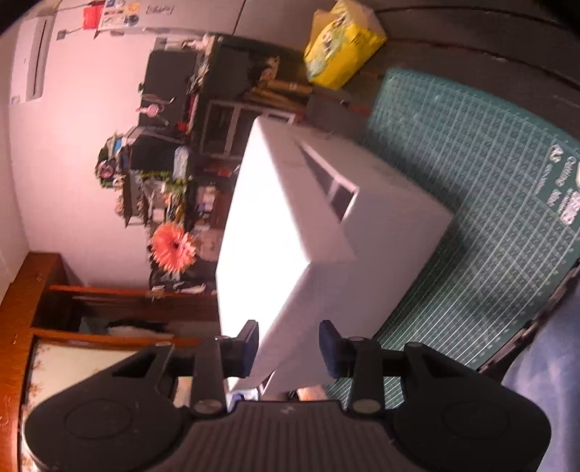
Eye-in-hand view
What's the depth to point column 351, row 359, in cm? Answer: 9.2 cm
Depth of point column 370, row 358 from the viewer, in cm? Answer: 7.9 cm
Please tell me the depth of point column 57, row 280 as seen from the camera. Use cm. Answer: 207.9 cm
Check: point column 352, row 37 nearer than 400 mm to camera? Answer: yep
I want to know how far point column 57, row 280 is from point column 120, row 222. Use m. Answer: 1.074 m
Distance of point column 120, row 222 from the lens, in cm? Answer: 212.5 cm
